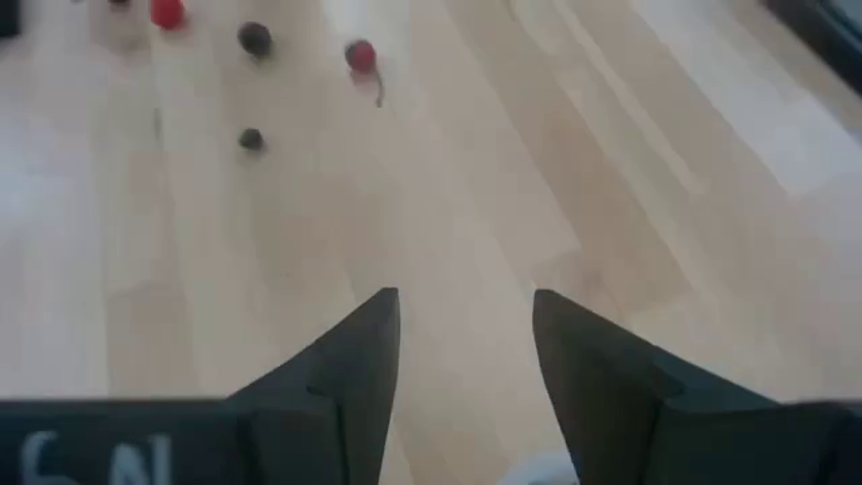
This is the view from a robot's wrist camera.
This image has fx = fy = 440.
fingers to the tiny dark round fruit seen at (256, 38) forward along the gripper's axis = 26.9 cm
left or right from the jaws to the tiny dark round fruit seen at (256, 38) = left
